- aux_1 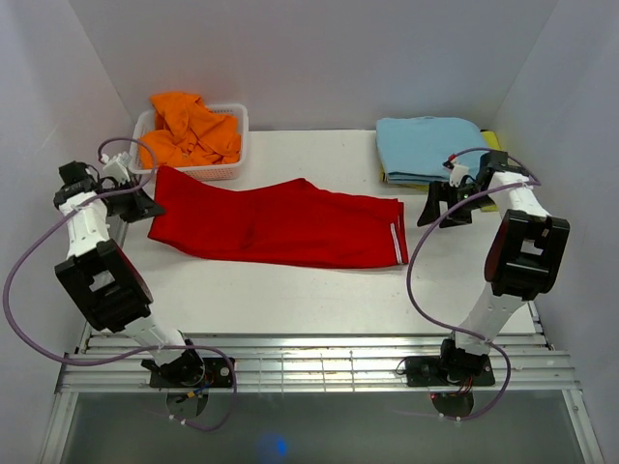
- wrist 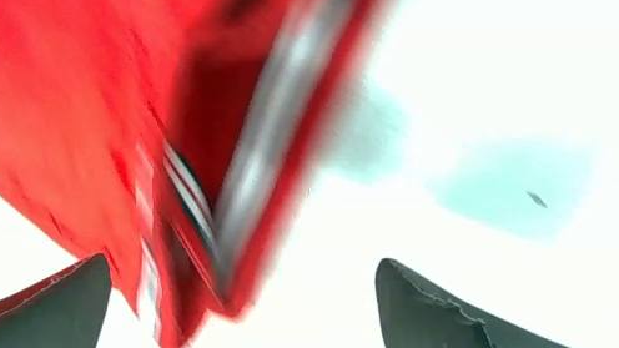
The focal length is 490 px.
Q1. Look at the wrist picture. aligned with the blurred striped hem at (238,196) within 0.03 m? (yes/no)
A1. yes

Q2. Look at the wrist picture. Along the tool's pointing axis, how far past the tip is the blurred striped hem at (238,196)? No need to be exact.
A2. 0.04 m

